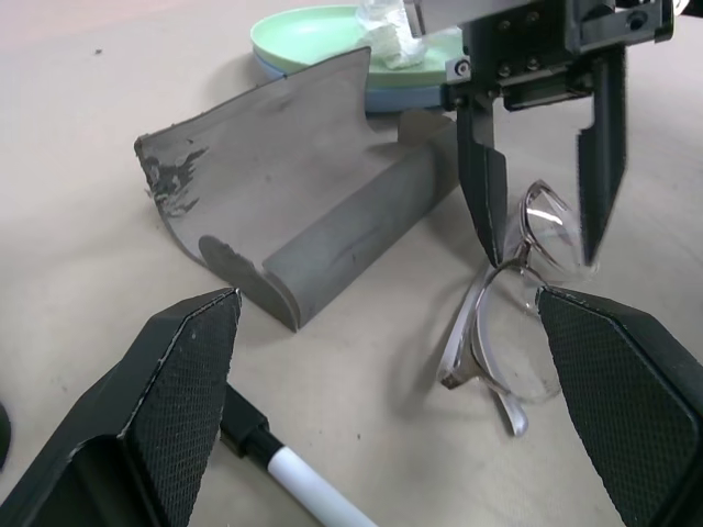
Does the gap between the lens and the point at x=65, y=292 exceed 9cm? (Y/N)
Y
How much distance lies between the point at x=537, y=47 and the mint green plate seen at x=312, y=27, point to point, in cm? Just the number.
29.7
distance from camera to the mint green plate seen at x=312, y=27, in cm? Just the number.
39.6
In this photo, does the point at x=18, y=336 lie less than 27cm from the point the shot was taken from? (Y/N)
Y
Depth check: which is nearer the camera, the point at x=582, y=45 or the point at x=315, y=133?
point at x=582, y=45
